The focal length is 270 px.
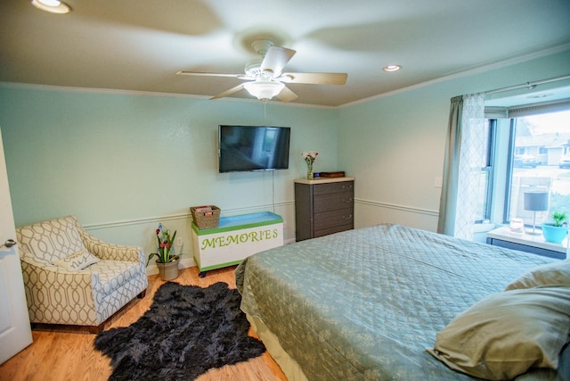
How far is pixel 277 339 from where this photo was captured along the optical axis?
1856 millimetres

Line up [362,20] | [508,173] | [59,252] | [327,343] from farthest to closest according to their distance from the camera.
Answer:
[508,173], [59,252], [362,20], [327,343]

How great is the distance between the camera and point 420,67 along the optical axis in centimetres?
257

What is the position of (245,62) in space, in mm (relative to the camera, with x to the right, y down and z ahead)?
(-340, -1100, 2295)

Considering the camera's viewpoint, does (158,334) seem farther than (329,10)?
Yes

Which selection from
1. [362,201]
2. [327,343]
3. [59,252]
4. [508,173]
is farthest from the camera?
[362,201]

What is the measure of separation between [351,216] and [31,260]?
3.88 m

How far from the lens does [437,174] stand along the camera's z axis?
314 centimetres

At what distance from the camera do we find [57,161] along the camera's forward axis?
113 inches

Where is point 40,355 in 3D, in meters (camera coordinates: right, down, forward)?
(-1.89, 1.27, 2.07)

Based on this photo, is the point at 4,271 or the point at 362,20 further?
the point at 4,271

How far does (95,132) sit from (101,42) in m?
1.51

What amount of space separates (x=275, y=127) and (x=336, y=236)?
1.88 metres

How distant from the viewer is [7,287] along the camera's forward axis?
6.67ft

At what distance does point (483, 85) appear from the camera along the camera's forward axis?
266cm

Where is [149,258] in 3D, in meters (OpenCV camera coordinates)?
(-1.70, 0.85, 3.35)

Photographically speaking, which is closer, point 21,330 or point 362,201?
point 21,330

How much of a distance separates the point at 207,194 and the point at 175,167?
1.81 feet

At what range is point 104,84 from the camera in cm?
281

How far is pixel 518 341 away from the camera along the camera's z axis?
0.91 metres

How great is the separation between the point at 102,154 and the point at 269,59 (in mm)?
2499

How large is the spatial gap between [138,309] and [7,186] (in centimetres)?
151

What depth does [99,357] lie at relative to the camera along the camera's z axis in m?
2.03
